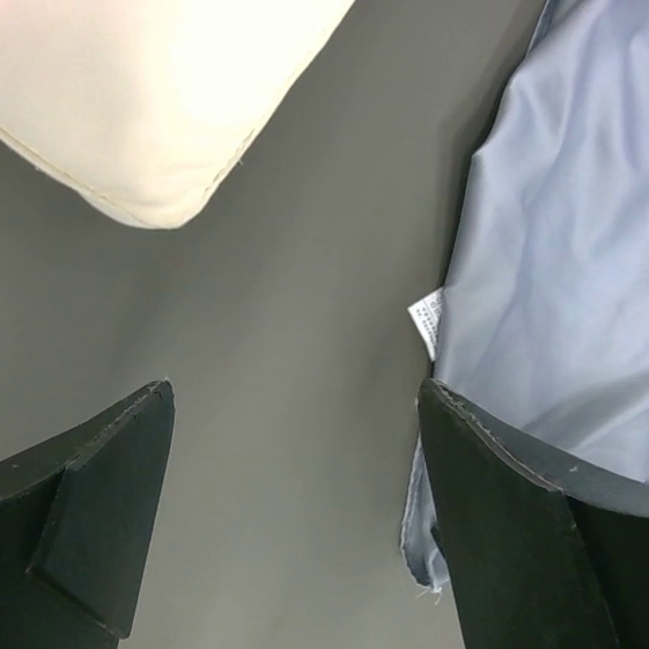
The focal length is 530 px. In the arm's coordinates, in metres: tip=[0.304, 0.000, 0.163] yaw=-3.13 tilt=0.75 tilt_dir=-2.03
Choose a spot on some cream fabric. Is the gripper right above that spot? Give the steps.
Cream fabric: at (135, 100)
Spot straight below the gripper: (190, 308)
Error right in the picture ≈ -0.029 m
Error up in the picture ≈ 0.090 m
Picture right, in the arm's axes = (cos(yaw), sin(yaw)) = (cos(-3.13), sin(-3.13)) = (-1.000, -0.012)
Picture up, in the arm's axes = (-sin(yaw), cos(yaw)) = (0.012, -1.000)
Move = error right × picture right + error up × picture up = -0.029 × (-1.000, -0.012) + 0.090 × (0.012, -1.000) = (0.030, -0.090) m
Goal = tip + move = (0.304, 0.000) + (0.030, -0.090) = (0.334, -0.090) m
Length of the move = √(0.030² + (-0.090)²) = 0.095 m
Lined up (within 0.02 m)? 0.095 ≥ 0.02, so no
